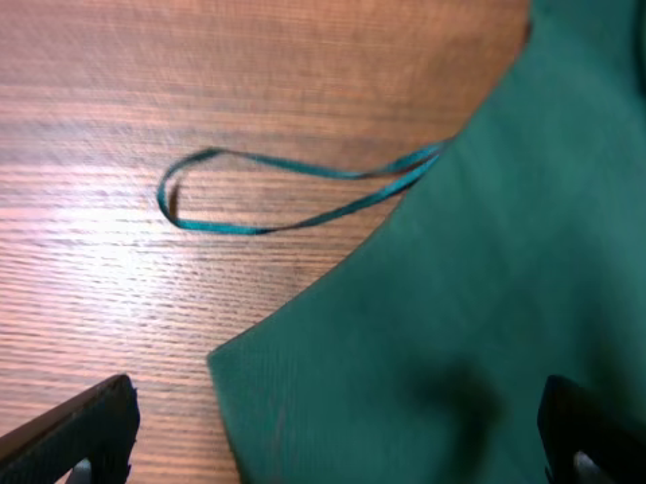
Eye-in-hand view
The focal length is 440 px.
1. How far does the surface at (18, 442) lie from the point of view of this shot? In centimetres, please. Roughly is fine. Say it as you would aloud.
seven centimetres
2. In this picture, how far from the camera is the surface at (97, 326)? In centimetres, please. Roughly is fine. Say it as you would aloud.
fifteen centimetres
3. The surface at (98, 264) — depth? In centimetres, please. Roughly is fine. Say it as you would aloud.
fifteen centimetres
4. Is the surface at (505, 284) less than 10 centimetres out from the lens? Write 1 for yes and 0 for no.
0
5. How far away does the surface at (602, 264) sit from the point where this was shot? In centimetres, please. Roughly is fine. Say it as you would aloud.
fourteen centimetres
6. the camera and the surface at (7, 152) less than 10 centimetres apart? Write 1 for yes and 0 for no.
0
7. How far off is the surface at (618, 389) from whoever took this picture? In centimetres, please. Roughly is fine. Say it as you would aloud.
fourteen centimetres
